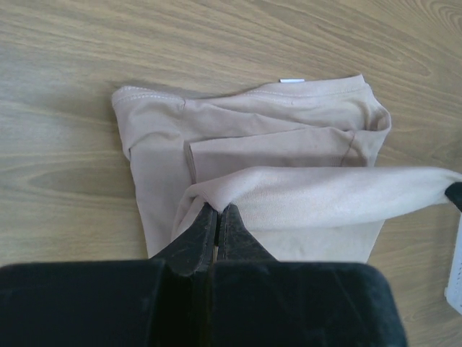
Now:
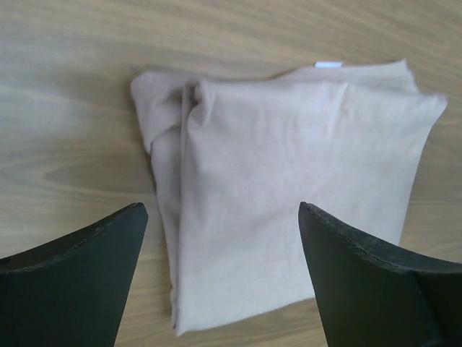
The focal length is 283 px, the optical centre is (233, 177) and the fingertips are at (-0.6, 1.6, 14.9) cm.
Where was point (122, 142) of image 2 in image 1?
[103, 150]
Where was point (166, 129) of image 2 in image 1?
[143, 137]
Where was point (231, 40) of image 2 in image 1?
[201, 58]
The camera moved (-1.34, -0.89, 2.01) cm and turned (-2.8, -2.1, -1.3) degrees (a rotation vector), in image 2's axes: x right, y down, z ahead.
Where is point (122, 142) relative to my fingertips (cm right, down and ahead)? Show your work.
Match in image 1: (103, 150)
Lens distortion: small
With the camera's turn undone = (103, 150) rotated by (2.8, 2.1, 1.3) degrees = (115, 134)
Disparity in y = 134 - 142 = -8 px, too small to triangulate
Depth by eye ≈ 19.4 cm
Right of the camera = (x - centre x) * depth / focal length = (122 - 233) * 19.4 / 283 = -7.6 cm
Down from the camera = (y - centre y) * depth / focal length = (142 - 177) * 19.4 / 283 = -2.4 cm
Offset = (right, down, depth) - fingertips = (-7.6, -2.4, 19.4) - (-0.6, 1.6, 14.9) = (-7.0, -4.0, 4.5) cm
Is that point where the fingertips would close? no
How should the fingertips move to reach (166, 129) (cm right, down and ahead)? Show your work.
Match in image 1: (143, 137)
Lens distortion: small
With the camera's turn undone = (143, 137) rotated by (2.8, 2.1, 1.3) degrees = (155, 121)
Disparity in x = 155 - 166 = -11 px
Pixels from centre = 155 - 233 = -78 px
Depth = (focal length * move right - pixels from centre * move ahead) / disparity = (283 * (-1.34) - (-78) * 2.01) / (-11) = (-379.22 - (-156.78)) / (-11) = -222.44 / (-11) = 20.2 cm
Right of the camera = (x - centre x) * depth / focal length = (166 - 233) * 20.2 / 283 = -4.8 cm
Down from the camera = (y - centre y) * depth / focal length = (129 - 177) * 20.2 / 283 = -3.4 cm
Offset = (right, down, depth) - fingertips = (-4.8, -3.4, 20.2) - (-0.6, 1.6, 14.9) = (-4.2, -5.0, 5.3) cm
Is that point where the fingertips would close? no
